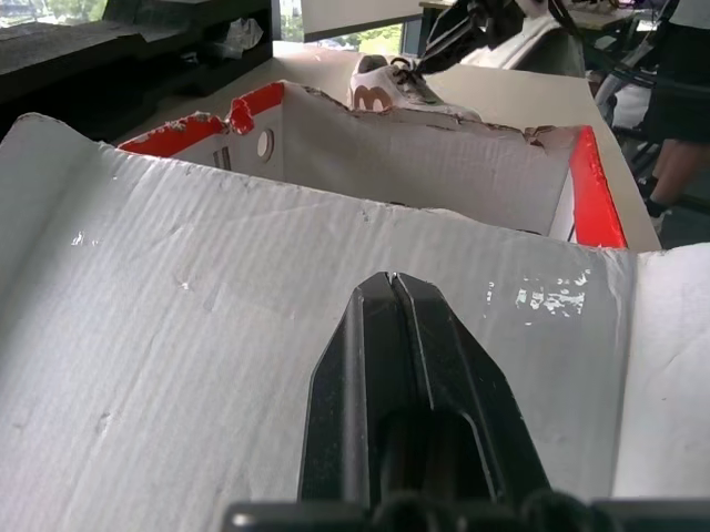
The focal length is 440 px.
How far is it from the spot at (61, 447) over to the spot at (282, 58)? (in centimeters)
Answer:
That's roughly 67.0 centimeters.
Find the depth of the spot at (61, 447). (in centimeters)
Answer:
It's 10.7 centimeters away.
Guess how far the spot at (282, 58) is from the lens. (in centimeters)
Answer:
Its depth is about 66.7 centimeters.
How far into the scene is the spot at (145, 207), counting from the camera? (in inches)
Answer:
I'd estimate 5.4 inches.
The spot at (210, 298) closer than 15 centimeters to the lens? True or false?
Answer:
true
